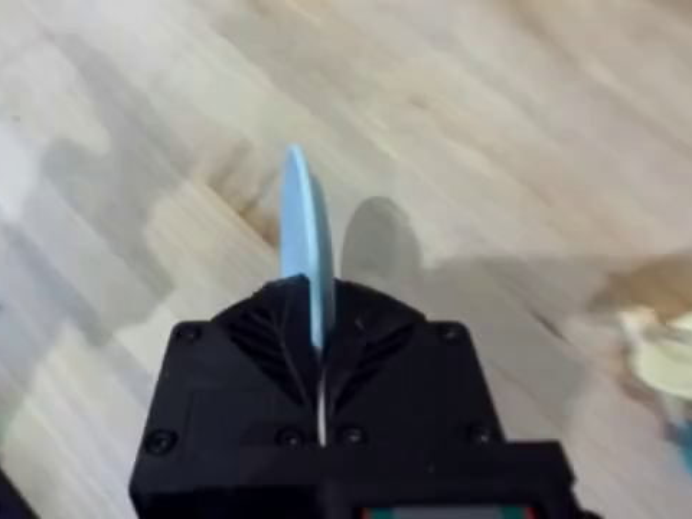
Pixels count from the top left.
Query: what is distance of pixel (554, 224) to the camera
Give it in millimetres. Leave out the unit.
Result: 354
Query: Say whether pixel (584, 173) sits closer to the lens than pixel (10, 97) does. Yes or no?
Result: Yes.
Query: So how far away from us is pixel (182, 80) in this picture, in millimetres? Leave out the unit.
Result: 407
